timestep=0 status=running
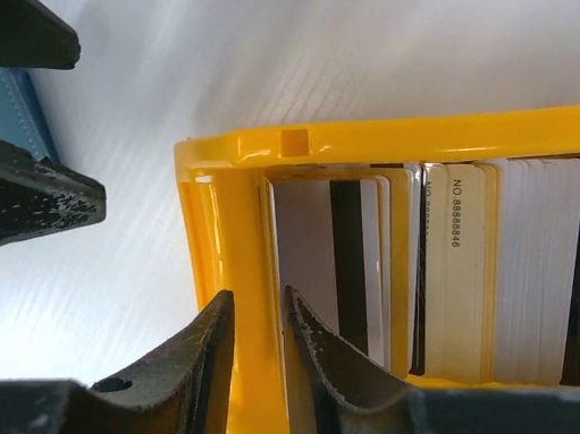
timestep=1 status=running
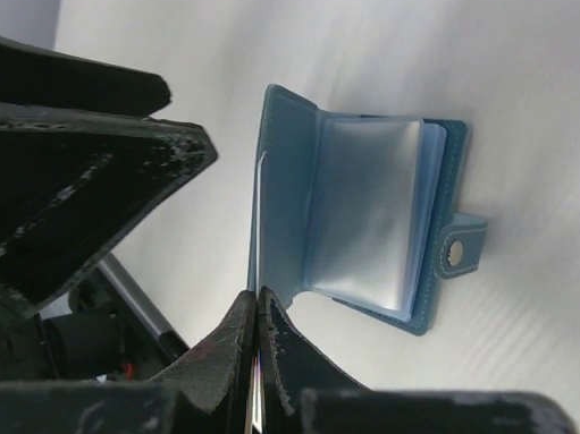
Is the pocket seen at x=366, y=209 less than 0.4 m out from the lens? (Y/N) Y.
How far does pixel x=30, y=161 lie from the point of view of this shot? 0.127 m.
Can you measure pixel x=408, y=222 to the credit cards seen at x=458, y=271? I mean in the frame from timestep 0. 0.026 m.
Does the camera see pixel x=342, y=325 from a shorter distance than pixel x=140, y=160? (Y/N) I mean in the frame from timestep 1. N.
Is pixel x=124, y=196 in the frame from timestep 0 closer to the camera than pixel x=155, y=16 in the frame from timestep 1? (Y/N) Y.
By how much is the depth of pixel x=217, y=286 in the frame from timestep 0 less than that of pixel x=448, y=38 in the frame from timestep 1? 0.044 m.
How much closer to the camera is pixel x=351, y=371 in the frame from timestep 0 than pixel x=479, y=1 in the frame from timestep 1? 0.115 m.
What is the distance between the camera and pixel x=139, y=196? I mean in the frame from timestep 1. 0.148 m.
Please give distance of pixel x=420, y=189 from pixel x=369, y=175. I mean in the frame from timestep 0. 0.019 m.
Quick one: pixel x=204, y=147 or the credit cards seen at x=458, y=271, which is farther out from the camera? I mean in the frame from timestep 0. The credit cards seen at x=458, y=271.
